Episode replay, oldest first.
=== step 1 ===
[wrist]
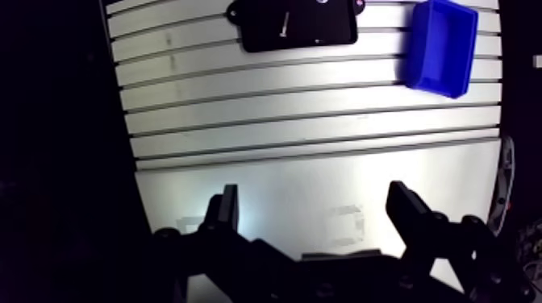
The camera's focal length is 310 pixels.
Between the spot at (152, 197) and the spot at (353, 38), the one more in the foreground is the spot at (353, 38).
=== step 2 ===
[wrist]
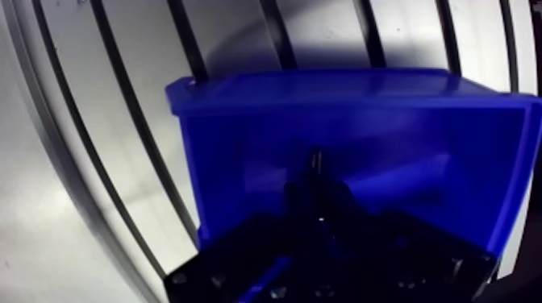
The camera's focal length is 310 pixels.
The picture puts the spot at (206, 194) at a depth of 6.6 in.
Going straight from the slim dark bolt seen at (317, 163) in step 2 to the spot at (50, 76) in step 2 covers 7.7 in.
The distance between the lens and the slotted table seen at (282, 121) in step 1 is 22.2 in.
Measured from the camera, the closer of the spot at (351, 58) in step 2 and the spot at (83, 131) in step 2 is the spot at (351, 58) in step 2.
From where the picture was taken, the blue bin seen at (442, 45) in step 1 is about 19.2 in away.
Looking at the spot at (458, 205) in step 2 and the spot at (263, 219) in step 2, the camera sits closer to the spot at (263, 219) in step 2.
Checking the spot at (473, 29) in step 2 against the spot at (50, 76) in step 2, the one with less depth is the spot at (473, 29) in step 2.
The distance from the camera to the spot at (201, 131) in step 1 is 22.9 in.
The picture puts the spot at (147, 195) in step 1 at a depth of 24.5 in.
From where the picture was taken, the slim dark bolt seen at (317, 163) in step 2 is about 6.9 in away.
